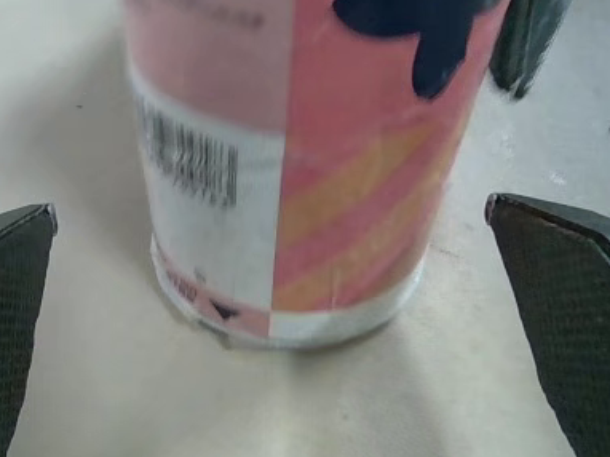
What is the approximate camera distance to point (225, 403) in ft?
0.373

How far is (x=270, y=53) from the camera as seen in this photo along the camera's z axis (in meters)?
0.074

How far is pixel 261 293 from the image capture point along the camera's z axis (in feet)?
0.361

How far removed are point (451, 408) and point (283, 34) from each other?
0.075 metres

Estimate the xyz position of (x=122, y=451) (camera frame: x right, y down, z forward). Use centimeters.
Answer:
(-3.1, 3.7, 10.7)

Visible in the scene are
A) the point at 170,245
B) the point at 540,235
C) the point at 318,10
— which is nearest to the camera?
the point at 318,10

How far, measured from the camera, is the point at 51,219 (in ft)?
0.327

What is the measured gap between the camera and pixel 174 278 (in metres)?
0.120

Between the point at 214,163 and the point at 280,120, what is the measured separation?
0.014 metres

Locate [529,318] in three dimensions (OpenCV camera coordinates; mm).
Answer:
(32, 13, 96)

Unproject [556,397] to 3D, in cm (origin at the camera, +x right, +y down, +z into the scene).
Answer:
(3.3, 2.2, 9.0)

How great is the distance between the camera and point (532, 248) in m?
0.092

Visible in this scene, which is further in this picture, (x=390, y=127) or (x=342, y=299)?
(x=342, y=299)

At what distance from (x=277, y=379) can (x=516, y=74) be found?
0.259 ft

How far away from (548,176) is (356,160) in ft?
0.279

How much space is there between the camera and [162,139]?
0.093 m

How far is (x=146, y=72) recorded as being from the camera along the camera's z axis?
0.281 feet

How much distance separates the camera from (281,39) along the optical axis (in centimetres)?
7.2

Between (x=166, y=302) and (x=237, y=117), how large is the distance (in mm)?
57

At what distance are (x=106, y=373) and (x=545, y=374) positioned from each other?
0.074 metres

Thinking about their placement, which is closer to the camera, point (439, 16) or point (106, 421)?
point (439, 16)

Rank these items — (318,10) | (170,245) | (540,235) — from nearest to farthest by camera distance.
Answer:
(318,10)
(540,235)
(170,245)

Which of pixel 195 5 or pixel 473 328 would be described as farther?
pixel 473 328
